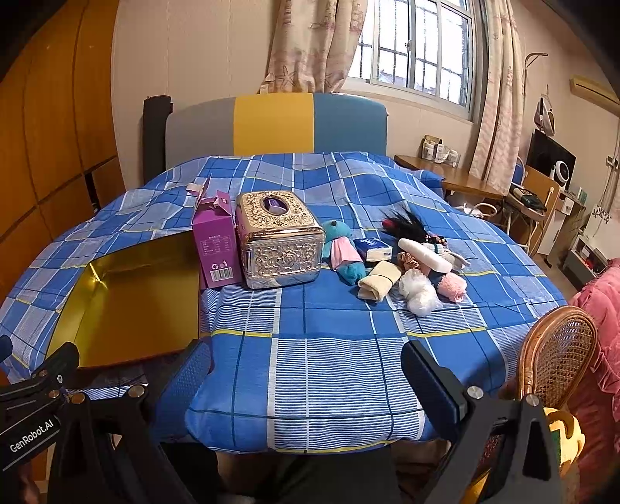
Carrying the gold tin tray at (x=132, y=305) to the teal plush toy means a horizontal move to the right in the frame.
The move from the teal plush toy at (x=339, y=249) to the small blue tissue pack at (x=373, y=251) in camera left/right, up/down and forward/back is 63 millimetres right, 2 millimetres down and 0 millimetres back.
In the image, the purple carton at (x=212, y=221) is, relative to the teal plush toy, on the left.
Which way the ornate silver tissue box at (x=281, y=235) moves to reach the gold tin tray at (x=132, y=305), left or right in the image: left.
